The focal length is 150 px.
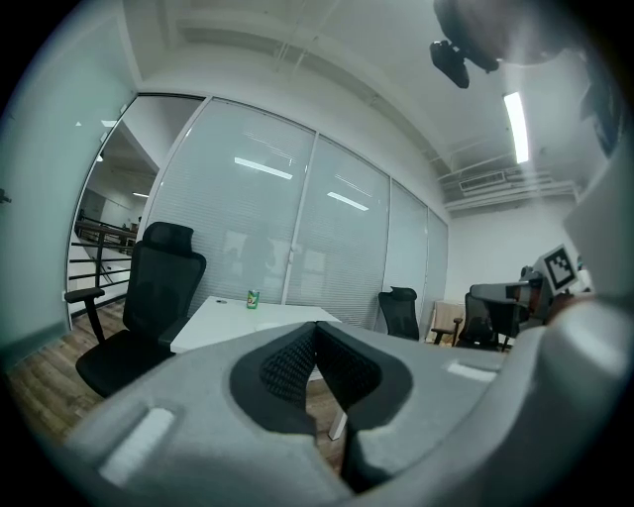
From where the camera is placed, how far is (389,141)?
1.85 meters

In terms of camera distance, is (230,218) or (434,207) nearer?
(230,218)

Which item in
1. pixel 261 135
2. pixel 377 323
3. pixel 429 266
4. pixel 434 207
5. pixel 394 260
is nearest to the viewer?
pixel 261 135

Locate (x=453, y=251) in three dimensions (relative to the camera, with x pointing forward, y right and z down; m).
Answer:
(2.585, 2.939, 0.003)

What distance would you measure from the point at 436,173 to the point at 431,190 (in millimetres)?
780

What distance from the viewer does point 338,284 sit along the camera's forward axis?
1.31m

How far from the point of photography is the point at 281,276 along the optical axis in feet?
3.60

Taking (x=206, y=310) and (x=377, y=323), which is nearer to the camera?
(x=206, y=310)

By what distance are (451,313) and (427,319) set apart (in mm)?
441

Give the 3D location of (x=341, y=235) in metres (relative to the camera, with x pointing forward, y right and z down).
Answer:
(1.347, 0.216, -0.144)

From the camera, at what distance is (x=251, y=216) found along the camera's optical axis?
1011 millimetres

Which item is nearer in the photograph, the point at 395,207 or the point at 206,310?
the point at 206,310

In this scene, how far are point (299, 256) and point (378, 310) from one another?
1.11 metres

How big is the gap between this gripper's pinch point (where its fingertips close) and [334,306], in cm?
126.8

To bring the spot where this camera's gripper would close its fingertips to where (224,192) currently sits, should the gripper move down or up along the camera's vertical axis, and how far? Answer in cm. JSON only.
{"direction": "up", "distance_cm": 47.0}

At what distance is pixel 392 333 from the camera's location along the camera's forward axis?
126.0 cm

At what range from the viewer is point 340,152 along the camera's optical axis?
1400 millimetres

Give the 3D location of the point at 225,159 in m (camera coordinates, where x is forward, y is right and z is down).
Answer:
(0.920, -0.696, -0.688)

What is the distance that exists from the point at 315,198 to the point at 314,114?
1025 mm

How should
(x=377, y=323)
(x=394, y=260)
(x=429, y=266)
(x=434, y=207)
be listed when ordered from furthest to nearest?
(x=434, y=207) → (x=429, y=266) → (x=394, y=260) → (x=377, y=323)

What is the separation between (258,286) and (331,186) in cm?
106.7

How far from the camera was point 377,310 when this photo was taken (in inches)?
60.63

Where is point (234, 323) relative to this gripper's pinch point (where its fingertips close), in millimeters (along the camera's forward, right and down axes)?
(459, -373, 265)

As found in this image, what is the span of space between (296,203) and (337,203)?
1.297ft

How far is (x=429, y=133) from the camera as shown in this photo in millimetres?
1742

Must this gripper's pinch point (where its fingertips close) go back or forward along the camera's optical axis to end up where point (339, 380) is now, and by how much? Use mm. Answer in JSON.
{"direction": "back", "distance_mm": 37}

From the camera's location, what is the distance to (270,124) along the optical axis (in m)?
1.07
